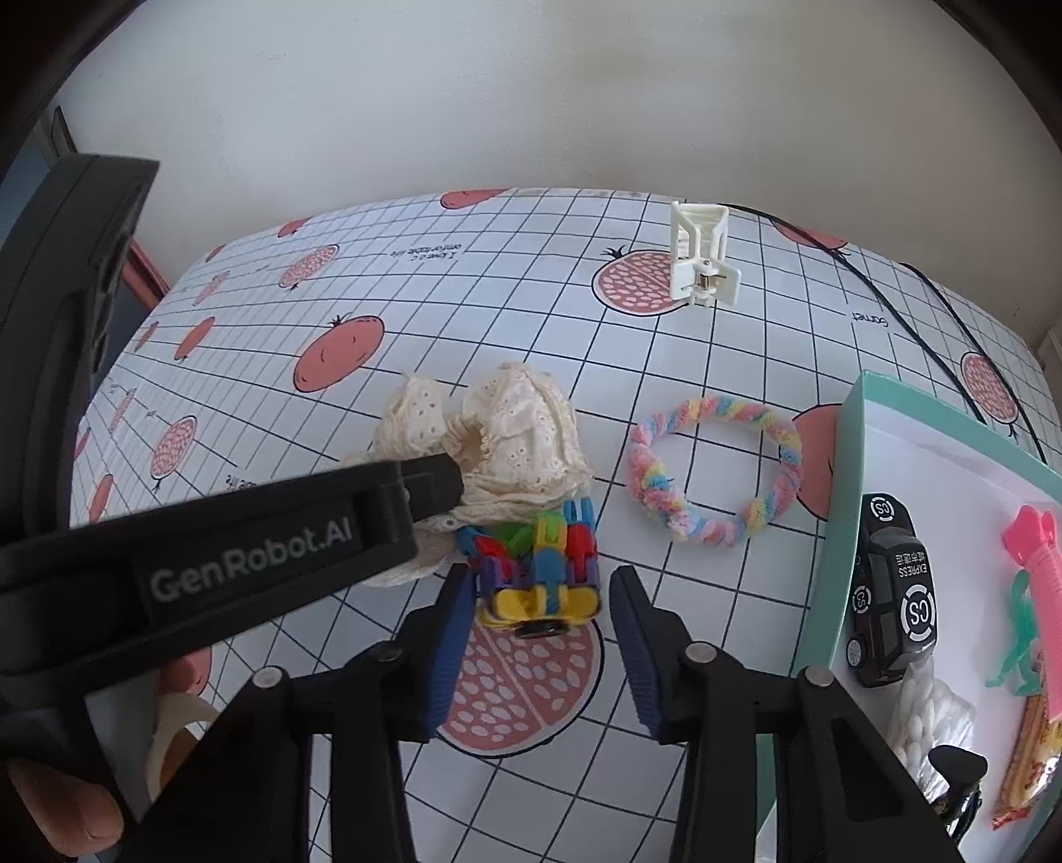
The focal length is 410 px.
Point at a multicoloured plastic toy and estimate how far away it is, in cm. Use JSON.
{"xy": [537, 564], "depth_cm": 11.3}
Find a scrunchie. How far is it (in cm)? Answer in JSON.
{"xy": [518, 425], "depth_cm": 12.8}
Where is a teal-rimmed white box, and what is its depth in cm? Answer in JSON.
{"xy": [843, 518], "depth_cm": 11.6}
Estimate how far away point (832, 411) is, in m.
0.16
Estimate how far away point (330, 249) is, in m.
0.33
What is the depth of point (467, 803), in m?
0.11
